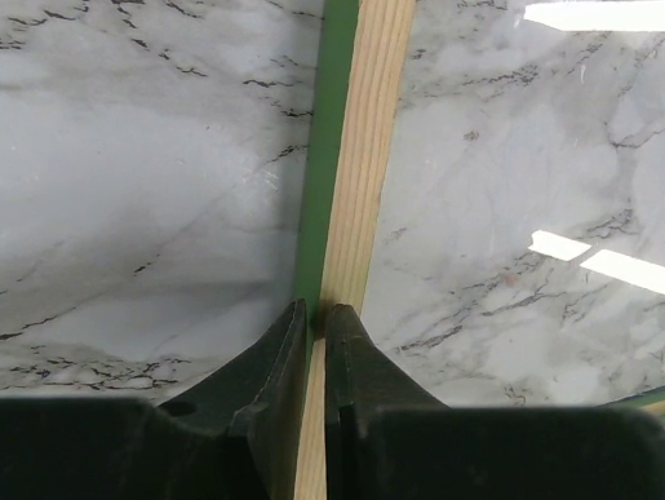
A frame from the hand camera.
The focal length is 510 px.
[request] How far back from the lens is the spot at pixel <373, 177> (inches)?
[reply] The range from the camera to the spot at pixel <373, 177> is 5.9 in.
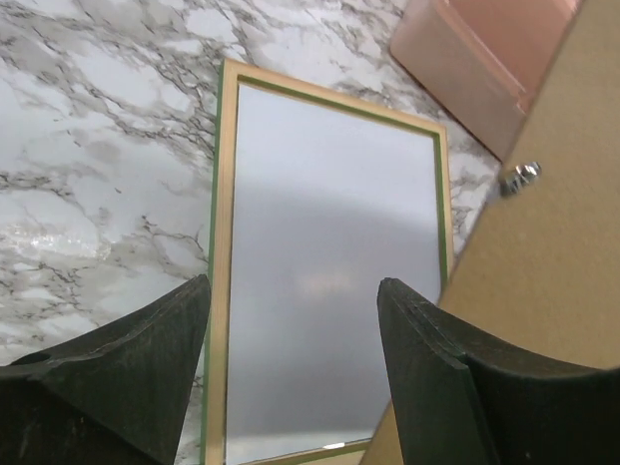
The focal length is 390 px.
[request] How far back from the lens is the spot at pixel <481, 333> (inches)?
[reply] The range from the camera to the spot at pixel <481, 333> is 3.5 in.
